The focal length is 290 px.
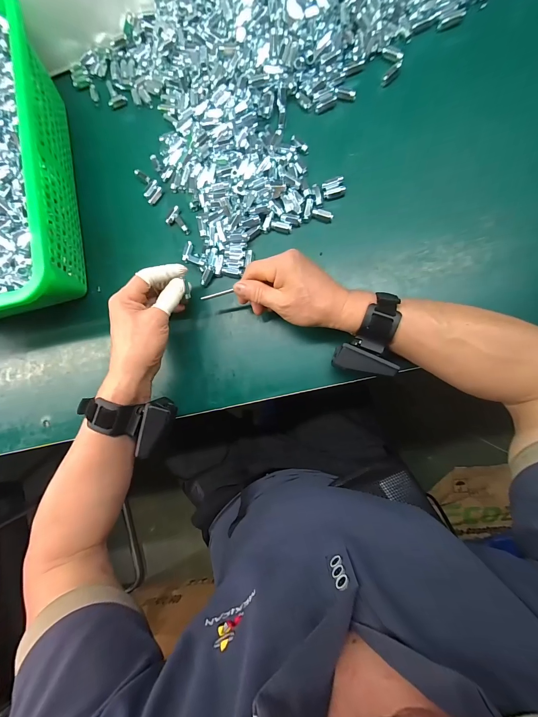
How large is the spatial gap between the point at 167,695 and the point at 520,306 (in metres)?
0.562

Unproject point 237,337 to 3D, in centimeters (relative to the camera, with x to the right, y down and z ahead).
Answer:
(-4.2, -2.8, 39.5)

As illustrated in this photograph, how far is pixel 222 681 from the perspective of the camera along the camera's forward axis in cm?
19.6

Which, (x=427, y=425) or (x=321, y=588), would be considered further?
(x=427, y=425)

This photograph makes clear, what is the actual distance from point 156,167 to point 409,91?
1.163 ft

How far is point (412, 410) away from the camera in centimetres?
122.7

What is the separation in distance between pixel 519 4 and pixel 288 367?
53.3cm

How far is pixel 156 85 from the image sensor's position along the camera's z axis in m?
0.428

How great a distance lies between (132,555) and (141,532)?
0.084 m

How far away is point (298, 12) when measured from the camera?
1.216 ft

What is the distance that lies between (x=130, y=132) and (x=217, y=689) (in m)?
0.629

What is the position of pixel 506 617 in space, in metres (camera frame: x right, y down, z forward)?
(0.148, 0.162, 0.183)

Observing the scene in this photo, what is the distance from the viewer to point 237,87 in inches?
15.38

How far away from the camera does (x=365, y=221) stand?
0.376 meters

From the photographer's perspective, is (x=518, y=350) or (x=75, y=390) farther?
(x=75, y=390)

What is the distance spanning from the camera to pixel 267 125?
396 mm

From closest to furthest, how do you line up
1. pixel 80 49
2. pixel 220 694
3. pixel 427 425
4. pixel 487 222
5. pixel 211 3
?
pixel 220 694 → pixel 487 222 → pixel 211 3 → pixel 80 49 → pixel 427 425

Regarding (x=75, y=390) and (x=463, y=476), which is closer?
(x=75, y=390)

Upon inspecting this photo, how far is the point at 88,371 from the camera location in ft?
1.400

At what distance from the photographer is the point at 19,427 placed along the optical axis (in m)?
0.440

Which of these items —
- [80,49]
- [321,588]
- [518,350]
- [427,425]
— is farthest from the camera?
[427,425]

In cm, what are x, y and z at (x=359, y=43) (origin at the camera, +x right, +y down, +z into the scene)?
(11.6, -40.3, 37.5)

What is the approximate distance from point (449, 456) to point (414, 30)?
1194 mm
